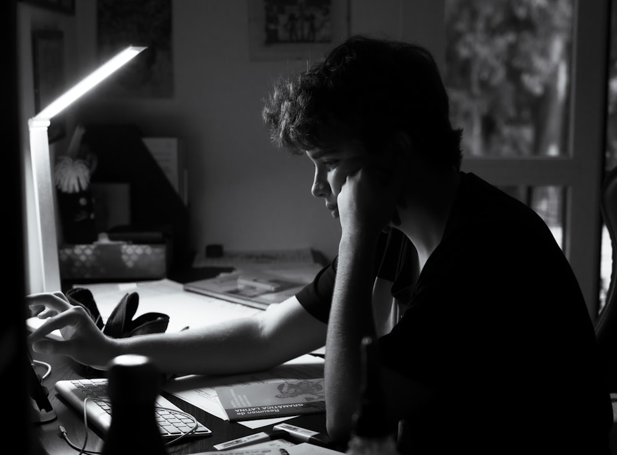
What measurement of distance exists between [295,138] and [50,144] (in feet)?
3.83

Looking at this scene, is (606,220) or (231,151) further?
(231,151)

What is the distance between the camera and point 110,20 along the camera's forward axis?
2.40 meters

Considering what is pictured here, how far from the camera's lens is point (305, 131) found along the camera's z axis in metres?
1.20

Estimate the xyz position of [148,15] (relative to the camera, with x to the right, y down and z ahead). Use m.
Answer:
(-0.54, -0.72, 2.41)

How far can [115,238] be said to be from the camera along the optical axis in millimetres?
2119

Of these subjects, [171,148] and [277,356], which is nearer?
[277,356]

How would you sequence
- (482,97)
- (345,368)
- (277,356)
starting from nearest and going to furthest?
1. (345,368)
2. (277,356)
3. (482,97)

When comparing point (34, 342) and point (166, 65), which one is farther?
point (166, 65)

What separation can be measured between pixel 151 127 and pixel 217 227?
42 centimetres

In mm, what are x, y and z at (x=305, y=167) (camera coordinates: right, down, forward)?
(-10, -212, 2525)

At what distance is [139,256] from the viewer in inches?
81.4

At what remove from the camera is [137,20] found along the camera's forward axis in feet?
7.91

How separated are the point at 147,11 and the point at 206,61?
254 mm

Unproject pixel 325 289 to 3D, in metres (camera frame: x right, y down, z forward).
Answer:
(0.03, 0.12, 1.38)

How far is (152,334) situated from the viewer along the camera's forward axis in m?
1.34

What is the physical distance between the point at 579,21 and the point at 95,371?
6.57 feet

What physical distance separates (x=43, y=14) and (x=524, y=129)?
8.28 m

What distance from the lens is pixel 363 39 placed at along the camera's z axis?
1.25 metres

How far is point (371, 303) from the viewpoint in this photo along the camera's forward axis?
108 centimetres

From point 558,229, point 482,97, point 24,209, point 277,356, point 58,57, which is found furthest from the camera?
point 482,97

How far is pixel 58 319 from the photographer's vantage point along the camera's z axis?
118 cm

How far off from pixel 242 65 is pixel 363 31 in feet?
1.42
